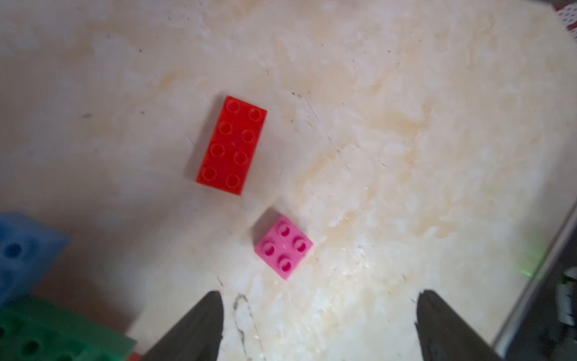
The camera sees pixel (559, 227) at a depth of 25.2 centimeters.
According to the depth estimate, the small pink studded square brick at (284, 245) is 18.8 centimeters from the camera.
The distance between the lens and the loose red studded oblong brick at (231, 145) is 19.1 centimeters.
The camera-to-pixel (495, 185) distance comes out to 24.3 centimeters.
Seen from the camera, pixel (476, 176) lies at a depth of 24.1 centimeters.
